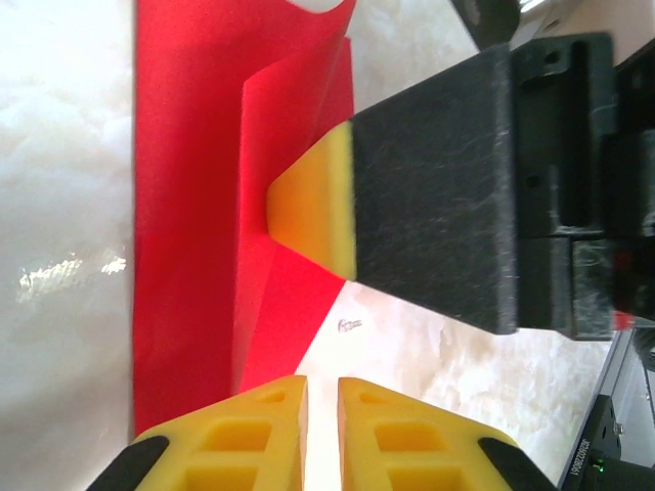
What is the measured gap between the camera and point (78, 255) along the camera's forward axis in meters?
0.10

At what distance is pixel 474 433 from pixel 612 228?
4.9 centimetres

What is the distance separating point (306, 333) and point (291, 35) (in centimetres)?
11.5

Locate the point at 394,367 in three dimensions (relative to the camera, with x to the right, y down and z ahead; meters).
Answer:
(0.034, 0.054, 0.184)

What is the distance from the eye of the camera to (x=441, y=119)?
7.6 cm

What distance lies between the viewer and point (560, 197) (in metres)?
0.08

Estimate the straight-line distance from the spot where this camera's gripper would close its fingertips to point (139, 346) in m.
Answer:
0.05

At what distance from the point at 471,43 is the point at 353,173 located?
241mm

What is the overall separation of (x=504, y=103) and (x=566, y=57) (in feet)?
0.05

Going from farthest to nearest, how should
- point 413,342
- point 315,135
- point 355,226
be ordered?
point 413,342
point 315,135
point 355,226

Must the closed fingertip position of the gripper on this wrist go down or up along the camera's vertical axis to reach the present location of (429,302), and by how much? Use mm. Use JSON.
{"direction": "up", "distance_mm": 24}

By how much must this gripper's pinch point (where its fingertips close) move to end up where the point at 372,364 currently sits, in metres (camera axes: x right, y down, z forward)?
(0.021, 0.016, 0.080)

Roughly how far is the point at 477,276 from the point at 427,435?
1.19 inches

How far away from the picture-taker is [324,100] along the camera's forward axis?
169 mm

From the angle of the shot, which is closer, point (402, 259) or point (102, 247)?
point (402, 259)

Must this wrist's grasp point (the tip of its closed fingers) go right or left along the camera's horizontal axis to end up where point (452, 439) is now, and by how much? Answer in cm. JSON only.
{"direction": "right", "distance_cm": 2.0}

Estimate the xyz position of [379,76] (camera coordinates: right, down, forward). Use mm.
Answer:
(28, -83, 194)

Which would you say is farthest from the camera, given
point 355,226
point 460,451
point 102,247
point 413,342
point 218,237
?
point 413,342

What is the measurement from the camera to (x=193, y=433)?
0.215 feet

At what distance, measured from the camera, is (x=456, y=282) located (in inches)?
3.04

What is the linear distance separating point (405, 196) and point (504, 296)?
1.02 inches

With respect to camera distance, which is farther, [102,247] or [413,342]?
[413,342]

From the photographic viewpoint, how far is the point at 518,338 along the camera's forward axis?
27.8cm

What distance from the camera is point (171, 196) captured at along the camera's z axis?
118 millimetres

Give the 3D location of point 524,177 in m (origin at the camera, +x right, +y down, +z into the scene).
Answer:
(0.042, -0.015, 0.082)

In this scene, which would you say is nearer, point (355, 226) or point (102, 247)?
point (355, 226)

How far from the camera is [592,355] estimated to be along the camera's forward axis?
392 mm
